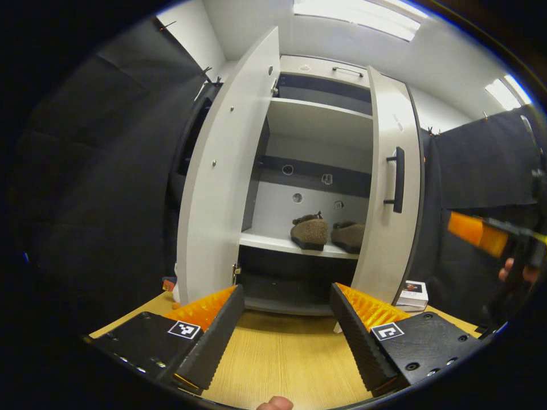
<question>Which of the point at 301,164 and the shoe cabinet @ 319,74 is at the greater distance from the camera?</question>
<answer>It's the point at 301,164.</answer>
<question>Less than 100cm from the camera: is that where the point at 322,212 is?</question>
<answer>Yes.</answer>
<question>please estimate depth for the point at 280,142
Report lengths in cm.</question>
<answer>I'd estimate 70.8cm.</answer>
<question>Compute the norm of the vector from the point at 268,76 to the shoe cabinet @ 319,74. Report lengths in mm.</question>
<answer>Straight line: 241mm.</answer>
